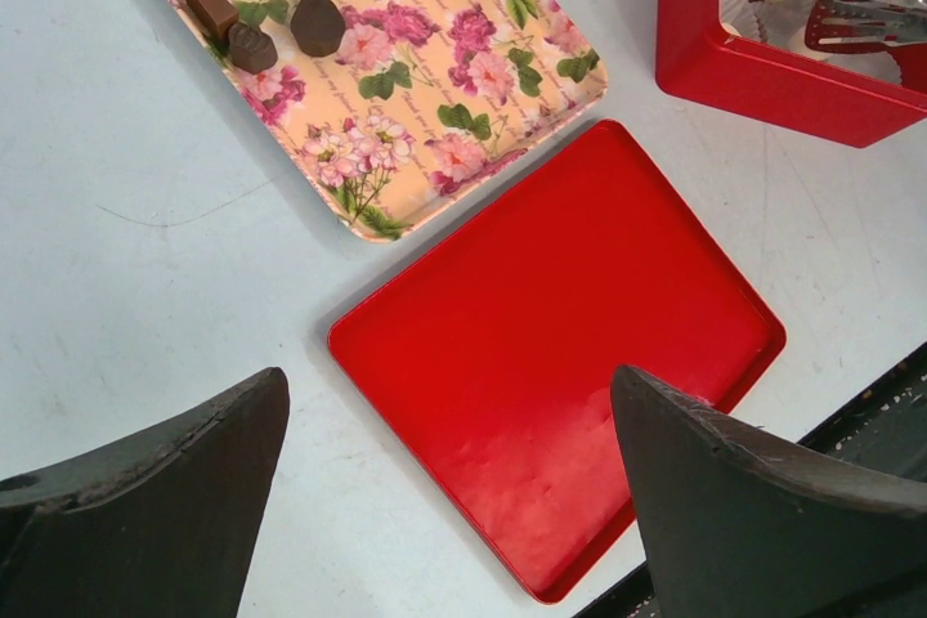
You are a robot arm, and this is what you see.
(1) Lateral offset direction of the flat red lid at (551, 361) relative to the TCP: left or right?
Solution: right
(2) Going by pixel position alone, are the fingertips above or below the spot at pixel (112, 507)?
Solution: above
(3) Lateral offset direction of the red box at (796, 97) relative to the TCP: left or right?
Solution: right
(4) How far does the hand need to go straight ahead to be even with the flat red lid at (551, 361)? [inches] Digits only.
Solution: 4
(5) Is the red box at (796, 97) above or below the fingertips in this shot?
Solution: above
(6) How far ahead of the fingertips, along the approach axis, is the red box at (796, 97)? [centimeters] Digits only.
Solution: 28
